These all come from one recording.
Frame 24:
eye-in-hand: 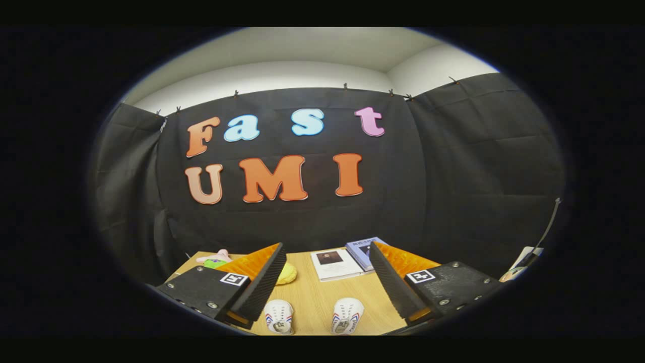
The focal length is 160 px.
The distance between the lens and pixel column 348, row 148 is 101.3 cm.
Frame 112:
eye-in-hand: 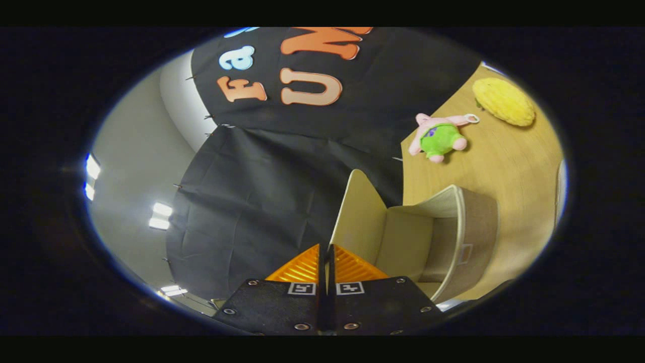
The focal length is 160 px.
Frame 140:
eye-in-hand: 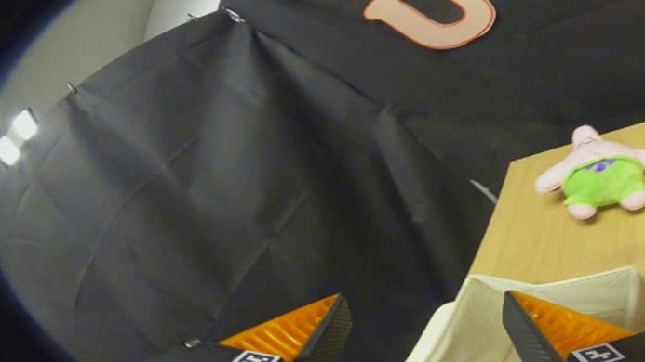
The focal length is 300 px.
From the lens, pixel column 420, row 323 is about 92.9 cm away.
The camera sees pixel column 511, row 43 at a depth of 52.2 cm.
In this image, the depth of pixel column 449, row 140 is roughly 87.0 cm.
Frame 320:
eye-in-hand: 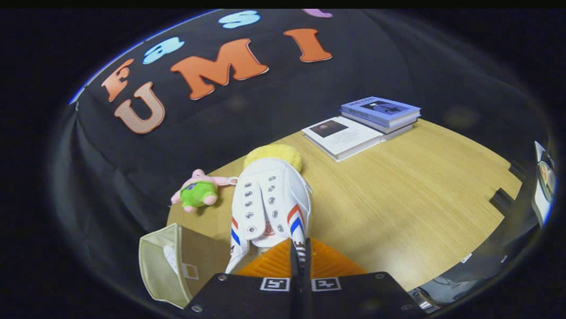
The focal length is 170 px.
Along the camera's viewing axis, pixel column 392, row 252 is 21.1 cm out.
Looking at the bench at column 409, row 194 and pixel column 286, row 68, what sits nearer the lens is the bench at column 409, row 194.
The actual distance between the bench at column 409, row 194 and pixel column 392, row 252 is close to 15.7 cm.
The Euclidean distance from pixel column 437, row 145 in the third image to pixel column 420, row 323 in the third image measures 72.0 cm.
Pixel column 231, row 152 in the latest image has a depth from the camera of 82.9 cm.
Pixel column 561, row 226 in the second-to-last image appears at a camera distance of 37.9 cm.
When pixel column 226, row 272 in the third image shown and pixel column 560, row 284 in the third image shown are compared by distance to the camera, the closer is pixel column 560, row 284 in the third image shown.
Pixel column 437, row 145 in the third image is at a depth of 91.5 cm.
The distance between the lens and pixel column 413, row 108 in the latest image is 45.5 cm.
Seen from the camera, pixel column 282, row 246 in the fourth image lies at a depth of 11.5 cm.
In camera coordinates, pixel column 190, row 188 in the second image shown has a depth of 77.7 cm.
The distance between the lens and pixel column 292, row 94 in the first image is 94.7 cm.
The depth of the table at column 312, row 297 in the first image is 50.4 cm.
